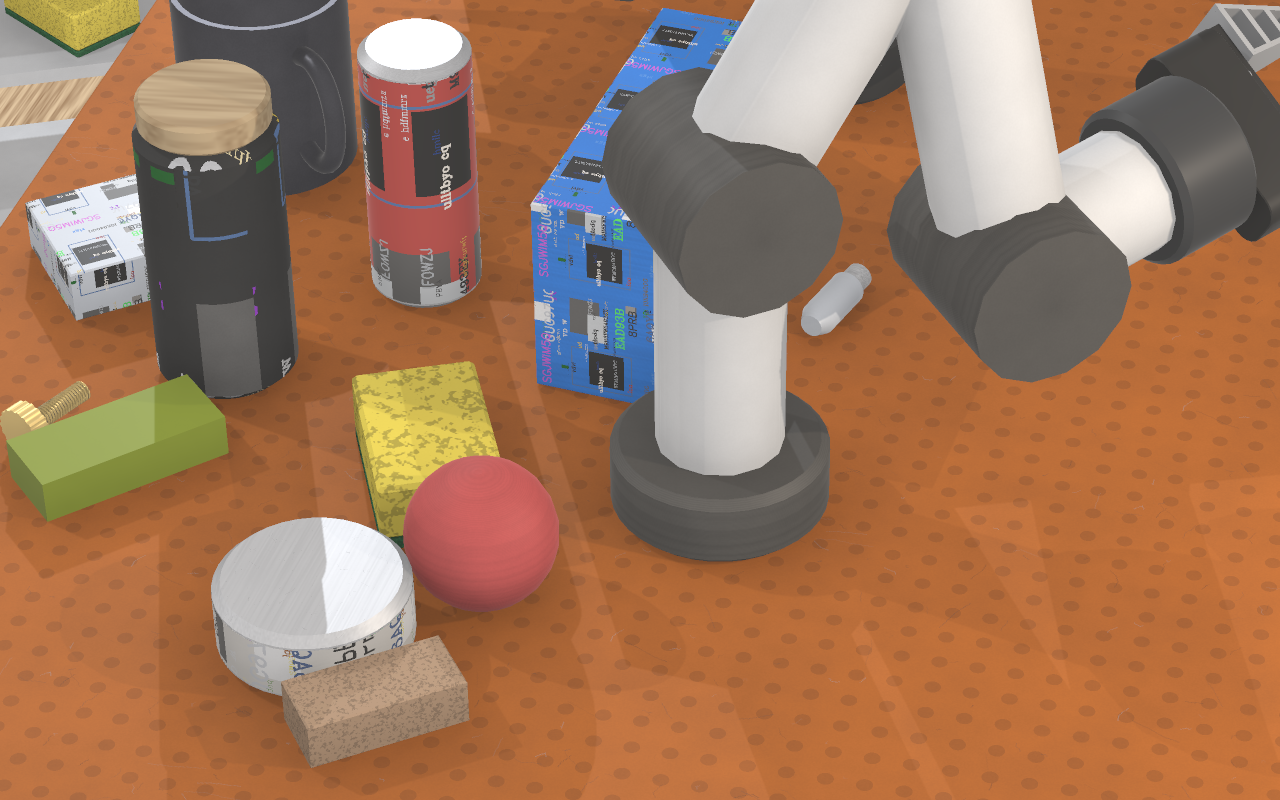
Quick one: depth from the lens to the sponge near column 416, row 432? 1.6 m
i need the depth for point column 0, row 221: 3.1 m
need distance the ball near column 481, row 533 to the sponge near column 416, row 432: 0.1 m
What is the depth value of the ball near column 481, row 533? 1.5 m
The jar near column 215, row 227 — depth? 1.6 m
